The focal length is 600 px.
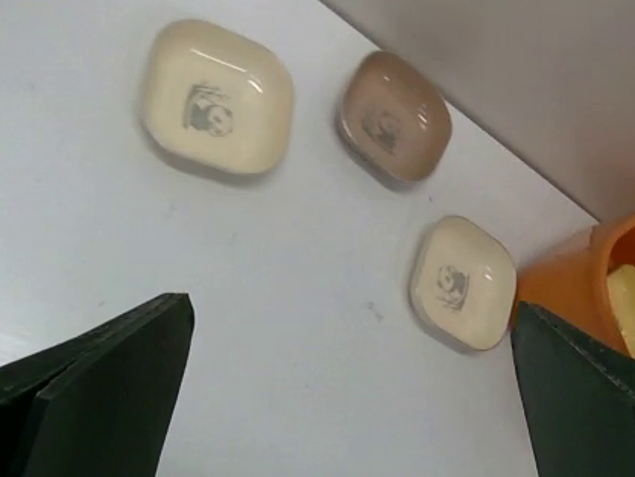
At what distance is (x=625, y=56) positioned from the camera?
618mm

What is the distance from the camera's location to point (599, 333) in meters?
0.606

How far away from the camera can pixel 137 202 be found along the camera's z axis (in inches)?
21.54

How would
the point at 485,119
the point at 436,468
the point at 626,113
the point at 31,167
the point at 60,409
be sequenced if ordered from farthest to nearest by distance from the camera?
the point at 485,119 → the point at 626,113 → the point at 436,468 → the point at 31,167 → the point at 60,409

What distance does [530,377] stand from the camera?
0.128 metres

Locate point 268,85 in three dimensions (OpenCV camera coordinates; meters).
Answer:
(-0.050, -0.160, 0.633)

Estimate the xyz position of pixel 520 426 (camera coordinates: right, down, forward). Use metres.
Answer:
(0.250, 0.231, 0.711)

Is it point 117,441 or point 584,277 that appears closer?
point 117,441

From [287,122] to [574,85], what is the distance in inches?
13.46

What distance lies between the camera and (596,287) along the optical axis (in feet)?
1.962

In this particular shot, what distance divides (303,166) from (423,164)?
0.506 feet

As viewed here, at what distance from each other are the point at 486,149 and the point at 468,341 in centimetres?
26.4

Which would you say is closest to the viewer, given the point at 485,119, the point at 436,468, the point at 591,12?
the point at 591,12

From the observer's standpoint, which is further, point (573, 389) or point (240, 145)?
point (240, 145)

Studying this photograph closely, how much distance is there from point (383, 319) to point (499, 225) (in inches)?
9.13

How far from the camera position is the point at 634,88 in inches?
25.65

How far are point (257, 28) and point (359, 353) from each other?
364mm

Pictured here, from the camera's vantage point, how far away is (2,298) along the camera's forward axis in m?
0.481

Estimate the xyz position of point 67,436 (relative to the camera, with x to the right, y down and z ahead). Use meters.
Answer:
(-0.038, 0.031, 0.095)

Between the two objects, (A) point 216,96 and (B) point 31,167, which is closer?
(B) point 31,167

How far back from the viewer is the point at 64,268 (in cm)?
50.7

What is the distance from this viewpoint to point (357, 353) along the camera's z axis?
62.3 cm

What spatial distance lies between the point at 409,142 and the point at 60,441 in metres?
0.658
